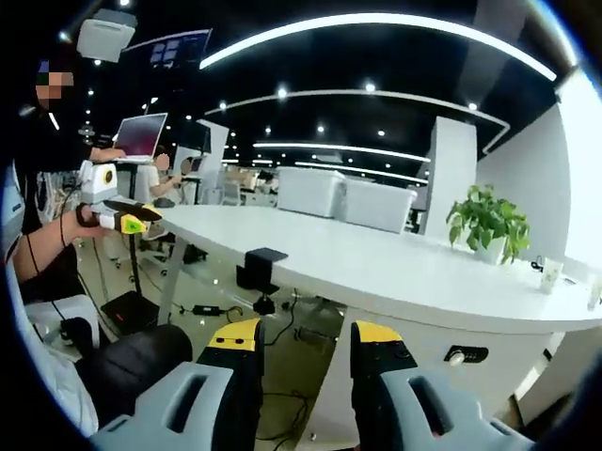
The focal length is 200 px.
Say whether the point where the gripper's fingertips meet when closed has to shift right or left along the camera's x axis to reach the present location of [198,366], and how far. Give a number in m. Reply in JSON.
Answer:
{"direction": "left", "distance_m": 0.053}

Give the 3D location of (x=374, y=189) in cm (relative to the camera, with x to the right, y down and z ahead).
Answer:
(34.9, -20.3, 102.0)

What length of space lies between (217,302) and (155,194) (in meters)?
1.084

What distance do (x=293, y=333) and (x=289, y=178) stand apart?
987 mm

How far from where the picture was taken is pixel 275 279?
27.2 centimetres

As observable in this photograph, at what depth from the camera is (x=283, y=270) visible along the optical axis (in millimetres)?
264

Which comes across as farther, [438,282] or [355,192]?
[355,192]

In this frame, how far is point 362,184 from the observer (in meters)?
1.045

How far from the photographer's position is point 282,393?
65.8 cm

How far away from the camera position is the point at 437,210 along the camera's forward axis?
2.544 metres

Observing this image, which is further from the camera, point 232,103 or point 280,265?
point 232,103

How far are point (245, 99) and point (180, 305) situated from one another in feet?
13.311

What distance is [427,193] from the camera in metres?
2.784

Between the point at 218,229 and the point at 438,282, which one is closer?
the point at 438,282

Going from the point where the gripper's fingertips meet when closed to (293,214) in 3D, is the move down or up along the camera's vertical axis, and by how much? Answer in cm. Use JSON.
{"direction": "up", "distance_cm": 12.2}

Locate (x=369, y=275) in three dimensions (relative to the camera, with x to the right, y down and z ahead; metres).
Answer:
(0.089, 0.073, 0.283)

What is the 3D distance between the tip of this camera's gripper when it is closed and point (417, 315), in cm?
14.6

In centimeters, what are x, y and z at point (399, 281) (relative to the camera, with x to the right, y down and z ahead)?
(13.4, 8.2, 27.0)

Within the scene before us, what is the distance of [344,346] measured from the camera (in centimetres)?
24.1

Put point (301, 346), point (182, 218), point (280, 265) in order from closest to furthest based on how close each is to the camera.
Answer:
1. point (280, 265)
2. point (182, 218)
3. point (301, 346)

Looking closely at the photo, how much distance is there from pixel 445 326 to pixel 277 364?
0.955 metres

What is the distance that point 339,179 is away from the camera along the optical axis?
115.4cm

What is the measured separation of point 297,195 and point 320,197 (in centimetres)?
14.6

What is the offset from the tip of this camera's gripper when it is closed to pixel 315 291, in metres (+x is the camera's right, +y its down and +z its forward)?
(-0.004, 0.029, 0.120)

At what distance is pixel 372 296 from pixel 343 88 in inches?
140.31

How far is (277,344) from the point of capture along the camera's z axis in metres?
1.004

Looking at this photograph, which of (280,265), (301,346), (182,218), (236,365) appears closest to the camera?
(236,365)
